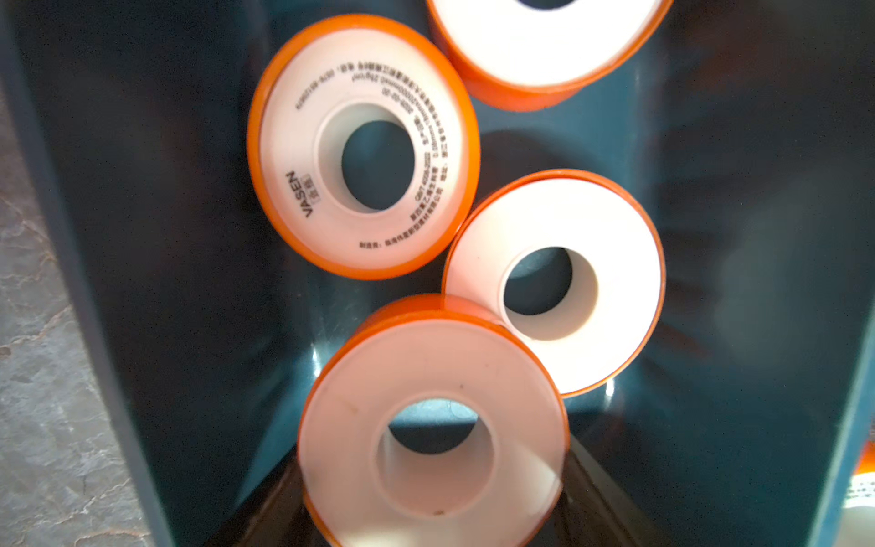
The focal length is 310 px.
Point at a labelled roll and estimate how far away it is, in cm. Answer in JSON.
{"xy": [357, 71], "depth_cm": 8.9}
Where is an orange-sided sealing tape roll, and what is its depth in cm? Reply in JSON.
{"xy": [469, 502], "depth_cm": 8.0}
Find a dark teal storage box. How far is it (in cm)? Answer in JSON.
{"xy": [730, 124], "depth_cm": 8.2}
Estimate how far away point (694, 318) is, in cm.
9.5
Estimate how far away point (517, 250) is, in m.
0.096
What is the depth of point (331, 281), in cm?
12.7
